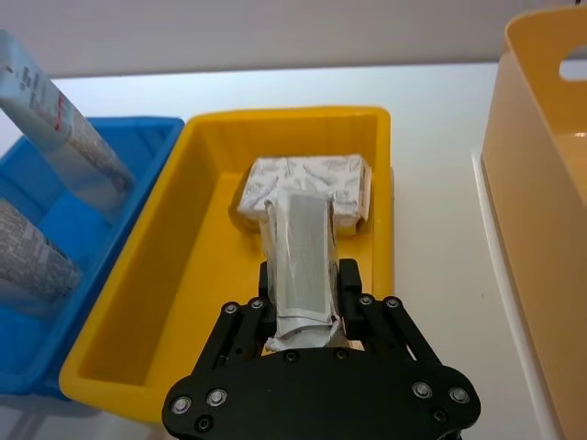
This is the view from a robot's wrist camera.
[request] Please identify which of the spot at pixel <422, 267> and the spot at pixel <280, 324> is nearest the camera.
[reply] spot at pixel <280, 324>
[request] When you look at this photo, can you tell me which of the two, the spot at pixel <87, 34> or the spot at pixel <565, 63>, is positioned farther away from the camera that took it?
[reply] spot at pixel <87, 34>
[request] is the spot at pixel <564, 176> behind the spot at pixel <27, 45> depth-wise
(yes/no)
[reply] No
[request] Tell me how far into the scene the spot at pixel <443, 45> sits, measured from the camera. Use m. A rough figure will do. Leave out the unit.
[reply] 0.42
